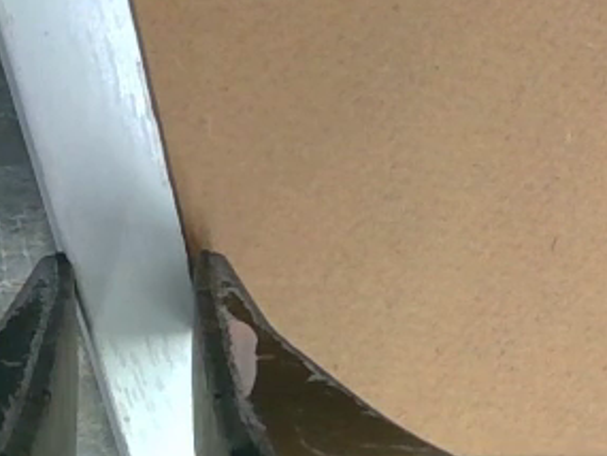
Operator: depth from camera for the surface at column 552, row 395
(in inches)
Robot: approx. 7.9 inches
Operator: What is the distance between the camera and the surface at column 348, row 116 (inches)?
Robot: approx. 6.1 inches
Operator: Does the camera see the surface at column 578, row 363 at a greater distance than the surface at column 331, row 173?
Robot: yes
Operator: Given 10 inches, is the surface at column 531, row 344 nearer the camera than that?
Robot: yes
Operator: I need the actual distance from the surface at column 531, row 344 to the surface at column 514, row 124, not the on-screen one. (in inches)
Robot: approx. 1.9 inches
Operator: Distance of the surface at column 303, row 297 relative to the surface at column 331, row 173 (inches)?
Robot: approx. 0.9 inches
Operator: Find the distance between the surface at column 514, row 124 and the camera. (in inches)
Robot: approx. 6.6 inches
Operator: What's the distance from my viewpoint to the surface at column 303, row 297 (inches)?
Robot: approx. 6.6 inches
